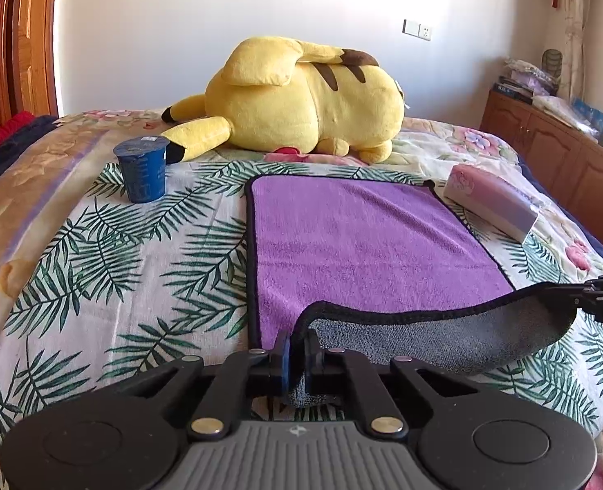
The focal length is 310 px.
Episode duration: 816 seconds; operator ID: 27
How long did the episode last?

816 seconds

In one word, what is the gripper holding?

Cloth

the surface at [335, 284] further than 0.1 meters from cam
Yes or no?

Yes.

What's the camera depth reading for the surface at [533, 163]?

1.160 meters, roughly.

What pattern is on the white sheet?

Green palm-like leaves

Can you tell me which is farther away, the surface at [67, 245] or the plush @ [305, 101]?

The plush @ [305, 101].

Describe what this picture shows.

A black gripper lifts the edge of a purple and grey cloth on a leaf-patterned sheet, with a blue cup, a pink and white pack and a large yellow plush toy nearby.

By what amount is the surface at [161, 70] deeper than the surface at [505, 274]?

Around 0.888 meters, I think.

